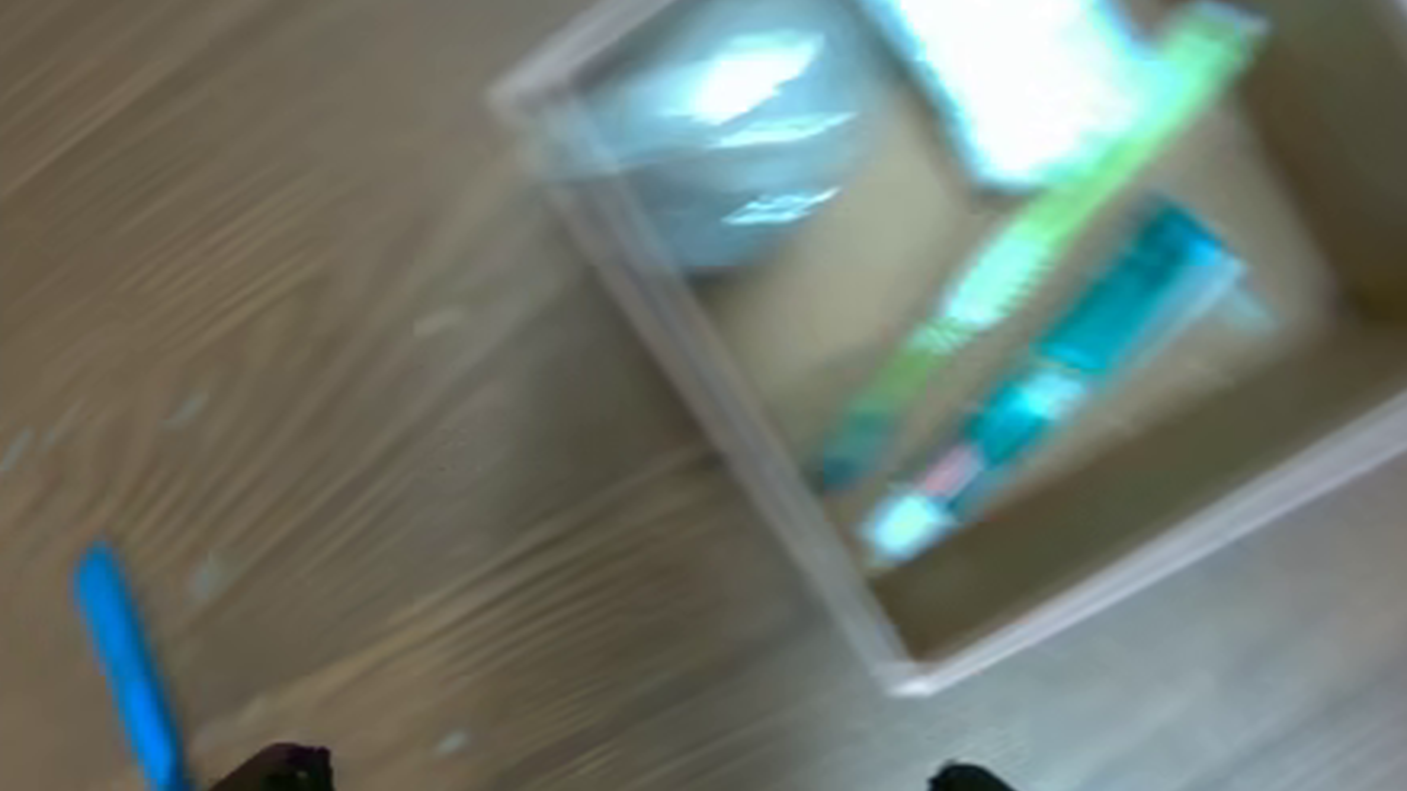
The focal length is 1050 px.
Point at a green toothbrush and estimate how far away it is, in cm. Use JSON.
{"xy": [1213, 33], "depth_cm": 30.6}
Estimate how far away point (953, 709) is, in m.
0.372
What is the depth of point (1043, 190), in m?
0.322
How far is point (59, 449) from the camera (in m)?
0.399
